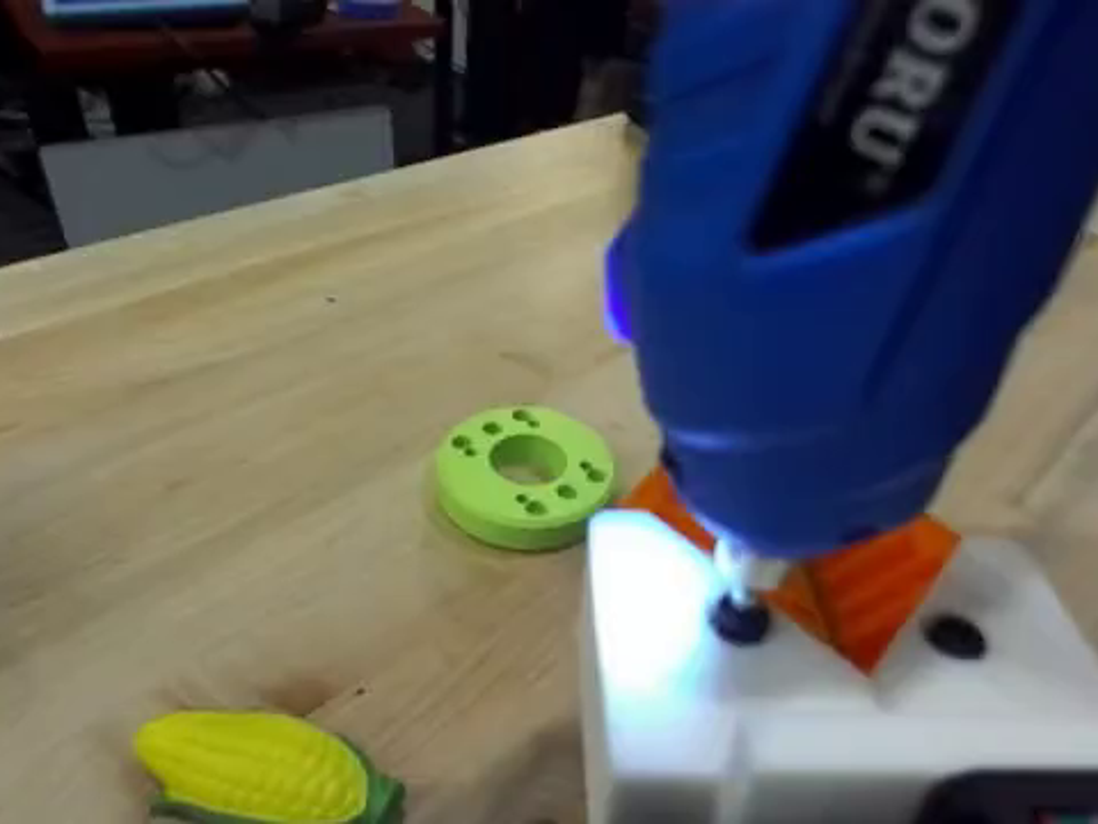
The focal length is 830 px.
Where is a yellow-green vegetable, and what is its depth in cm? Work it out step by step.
Pixel: (250, 767)
Edge pixels: (147, 767), (371, 767)
Apparent size = 371 - 147 = 224 px
Physical size ≈ 7.4 cm
Depth = focal length * physical size / apparent size = 830 * 7.4 / 224 = 27.4 cm
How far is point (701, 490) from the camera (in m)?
0.12
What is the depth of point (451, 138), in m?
2.42
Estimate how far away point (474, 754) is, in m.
0.31
